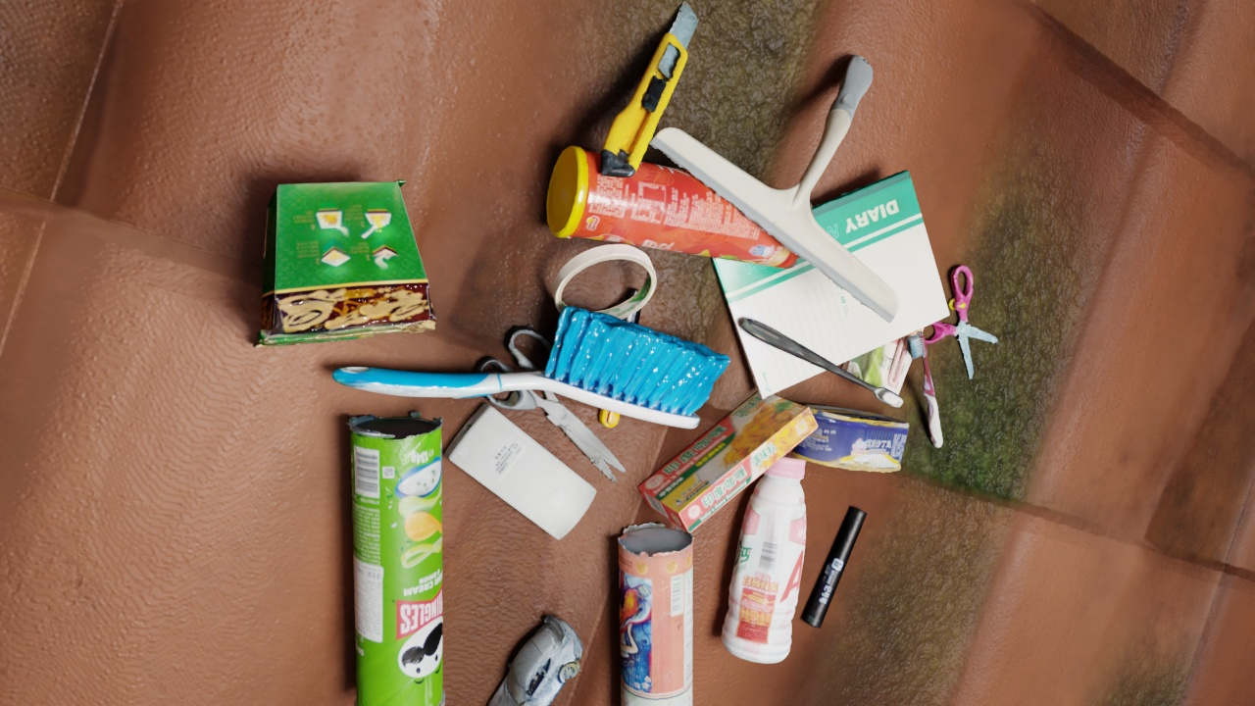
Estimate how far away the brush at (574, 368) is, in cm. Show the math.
Opposite edges: (333, 370), (697, 410)
Real size parallel to the image plane: about 29.3 cm
Apparent size = sqrt((697 - 333)^2 + (410 - 370)^2) = 366 px
Focal length: about 900 px
Distance = focal length * real size / apparent size = 900 * 29.3 / 366 = 72.0 cm
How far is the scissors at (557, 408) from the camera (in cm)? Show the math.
Opposite edges: (519, 327), (613, 481)
Real size parallel to the image plane: about 15.4 cm
Apparent size = sqrt((613 - 519)^2 + (481 - 327)^2) = 180 px
Distance = focal length * real size / apparent size = 900 * 15.4 / 180 = 77.0 cm
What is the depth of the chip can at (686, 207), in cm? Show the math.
Opposite edges: (547, 223), (797, 257)
Real size parallel to the image plane: about 20.8 cm
Apparent size = sqrt((797 - 547)^2 + (257 - 223)^2) = 252 px
Distance = focal length * real size / apparent size = 900 * 20.8 / 252 = 74.3 cm
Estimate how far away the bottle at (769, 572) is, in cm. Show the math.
Opposite edges: (785, 457), (752, 662)
Real size parallel to the image plane: about 20.2 cm
Apparent size = sqrt((785 - 752)^2 + (662 - 457)^2) = 208 px
Distance = focal length * real size / apparent size = 900 * 20.2 / 208 = 87.4 cm
